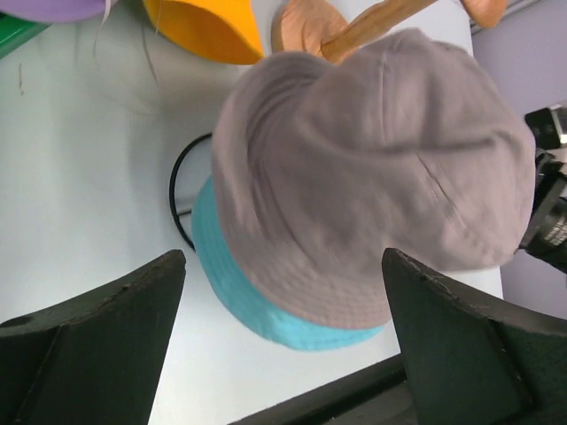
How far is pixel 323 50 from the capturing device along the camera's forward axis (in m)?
0.444

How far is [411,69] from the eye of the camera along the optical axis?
173mm

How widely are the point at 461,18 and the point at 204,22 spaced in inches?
28.19

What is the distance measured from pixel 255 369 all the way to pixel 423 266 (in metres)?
0.299

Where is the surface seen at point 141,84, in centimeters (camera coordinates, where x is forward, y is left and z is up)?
(32.3, 13.7, 12.3)

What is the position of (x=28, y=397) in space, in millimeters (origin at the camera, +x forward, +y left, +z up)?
(62, 47, -33)

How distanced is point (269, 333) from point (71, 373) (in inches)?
6.36

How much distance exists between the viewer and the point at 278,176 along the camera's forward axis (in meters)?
0.195

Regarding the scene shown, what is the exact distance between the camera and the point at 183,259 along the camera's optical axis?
14.9cm

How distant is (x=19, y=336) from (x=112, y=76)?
31.0 centimetres

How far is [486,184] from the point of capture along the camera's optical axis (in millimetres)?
166

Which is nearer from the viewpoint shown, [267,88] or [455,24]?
[267,88]

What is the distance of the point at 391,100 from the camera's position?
0.169 m

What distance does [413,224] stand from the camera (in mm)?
169

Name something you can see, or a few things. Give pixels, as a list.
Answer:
- black wire ring (180, 202)

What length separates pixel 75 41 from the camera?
29.2 cm

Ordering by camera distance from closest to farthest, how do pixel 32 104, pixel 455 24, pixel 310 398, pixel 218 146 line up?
1. pixel 218 146
2. pixel 32 104
3. pixel 310 398
4. pixel 455 24

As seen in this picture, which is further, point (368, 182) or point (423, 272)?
point (368, 182)
